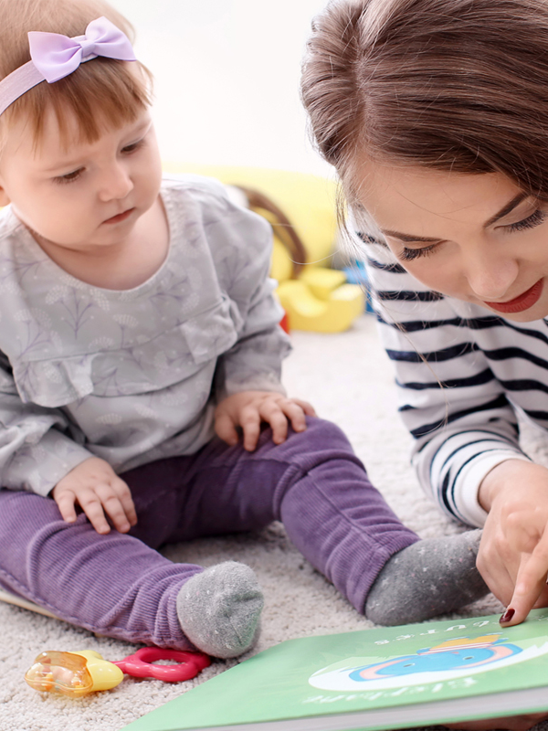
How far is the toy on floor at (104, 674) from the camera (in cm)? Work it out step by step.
Endpoints: (25, 673), (207, 666)
Physical size: about 12.8 cm
Size in the image = sqrt((207 - 25)^2 + (673 - 666)^2) = 182 px
Focal length: about 1230 px
Distance from the camera = focal length * physical size / size in the image = 1230 * 12.8 / 182 = 86.5 cm
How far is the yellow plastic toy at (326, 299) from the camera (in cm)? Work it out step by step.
Endpoints: (275, 292), (365, 292)
Physical size: about 11.4 cm
Size in the image = 365 - 275 = 90 px
Distance from the camera = focal length * physical size / size in the image = 1230 * 11.4 / 90 = 155.8 cm
